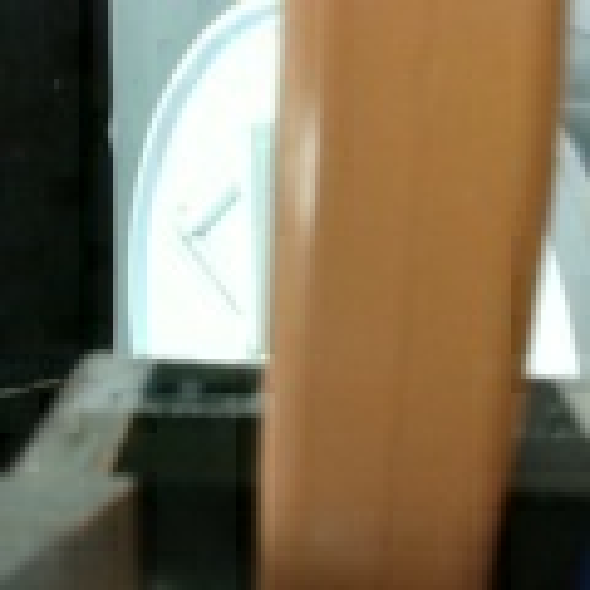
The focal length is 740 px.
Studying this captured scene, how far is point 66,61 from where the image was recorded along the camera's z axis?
1.903ft

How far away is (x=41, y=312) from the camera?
66.2cm

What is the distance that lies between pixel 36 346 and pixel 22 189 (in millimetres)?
146

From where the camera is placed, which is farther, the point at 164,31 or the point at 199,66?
the point at 164,31

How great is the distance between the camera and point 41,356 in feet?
2.229

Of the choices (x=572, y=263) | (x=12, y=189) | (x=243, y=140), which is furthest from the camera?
(x=12, y=189)

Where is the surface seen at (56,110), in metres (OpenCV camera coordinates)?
(-0.207, -0.164, 0.594)

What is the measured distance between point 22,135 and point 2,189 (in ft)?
0.152

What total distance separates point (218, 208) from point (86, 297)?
40.7 centimetres

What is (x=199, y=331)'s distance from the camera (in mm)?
334

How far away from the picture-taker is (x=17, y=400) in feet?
2.284

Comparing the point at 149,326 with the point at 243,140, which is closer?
the point at 243,140

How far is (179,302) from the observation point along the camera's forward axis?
0.352 m

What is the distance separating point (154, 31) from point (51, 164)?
0.213 m

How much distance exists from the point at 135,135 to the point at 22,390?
0.321 m

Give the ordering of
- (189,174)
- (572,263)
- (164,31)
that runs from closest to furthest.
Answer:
(572,263) < (189,174) < (164,31)

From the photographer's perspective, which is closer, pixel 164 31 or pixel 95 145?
pixel 164 31

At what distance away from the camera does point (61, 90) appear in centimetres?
58.9

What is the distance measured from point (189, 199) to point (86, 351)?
411 mm

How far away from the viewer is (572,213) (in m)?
0.179

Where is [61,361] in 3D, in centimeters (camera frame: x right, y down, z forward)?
(-23.8, 4.0, 69.2)

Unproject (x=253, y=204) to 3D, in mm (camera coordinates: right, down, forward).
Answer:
(-24, -41, 266)

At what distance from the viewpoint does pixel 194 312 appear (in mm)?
339
